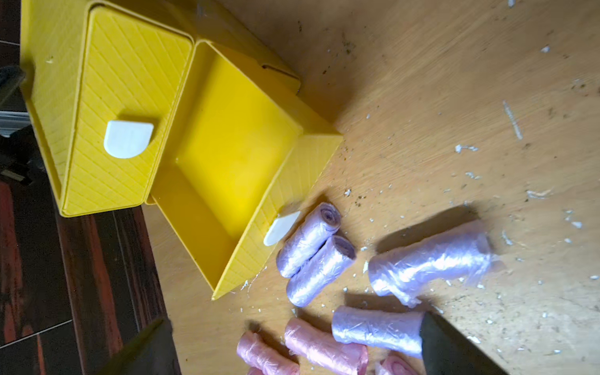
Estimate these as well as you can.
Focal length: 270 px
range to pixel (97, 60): 175 mm
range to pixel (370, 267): 273 mm
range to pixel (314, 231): 303 mm
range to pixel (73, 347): 535 mm
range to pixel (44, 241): 545 mm
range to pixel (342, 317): 299 mm
